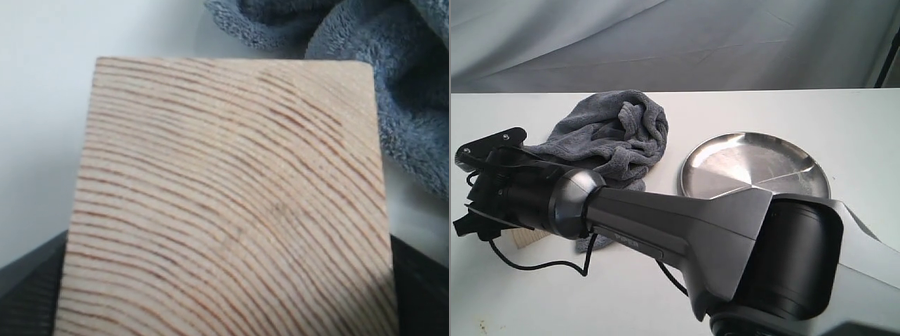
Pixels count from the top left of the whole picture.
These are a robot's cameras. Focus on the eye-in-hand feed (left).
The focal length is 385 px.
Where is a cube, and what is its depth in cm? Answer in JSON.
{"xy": [223, 219], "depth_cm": 8.8}
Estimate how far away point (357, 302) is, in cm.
8.5
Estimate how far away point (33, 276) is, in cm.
7.7
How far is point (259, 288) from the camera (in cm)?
8.4
